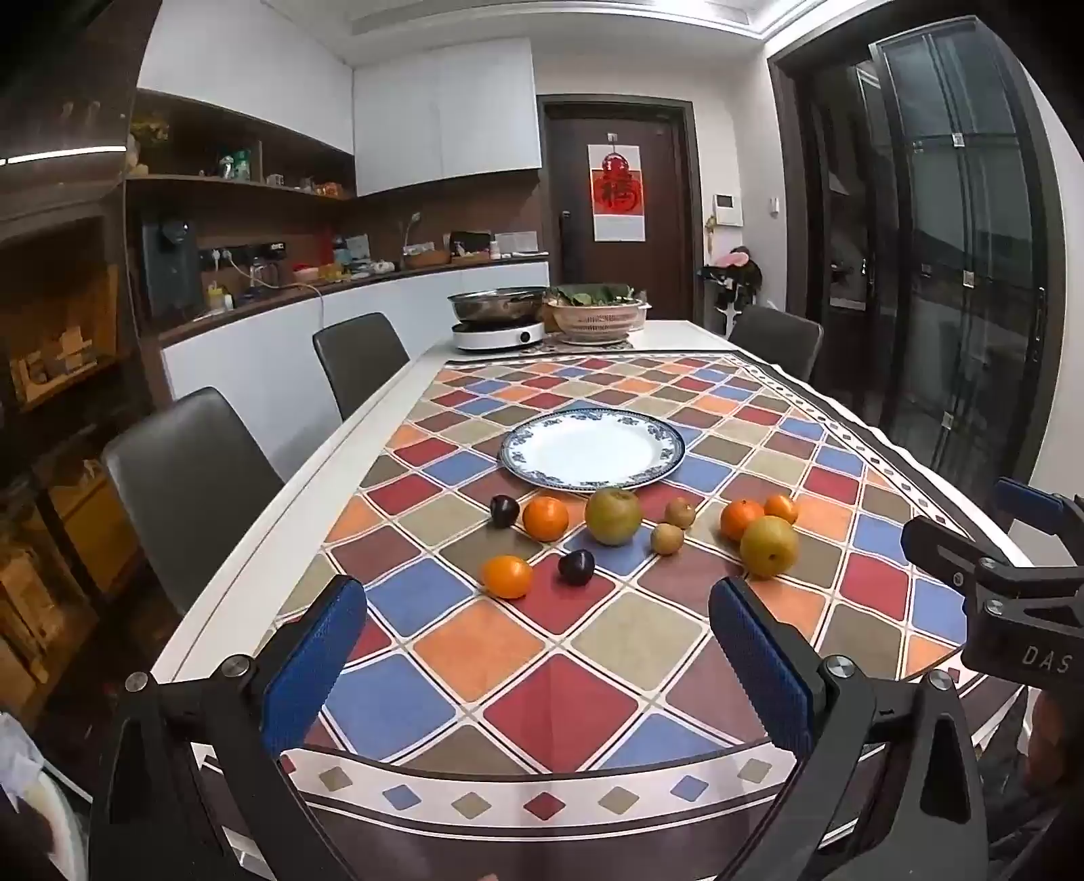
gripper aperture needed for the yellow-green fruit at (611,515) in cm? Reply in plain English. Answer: My estimate is 4.6 centimetres.
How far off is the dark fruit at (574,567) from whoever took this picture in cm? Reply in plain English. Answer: 30.2 centimetres from the camera.
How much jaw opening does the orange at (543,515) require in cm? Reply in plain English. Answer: I'd put it at 3.9 centimetres.
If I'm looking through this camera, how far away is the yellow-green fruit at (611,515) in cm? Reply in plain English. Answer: Close to 32.5 centimetres.
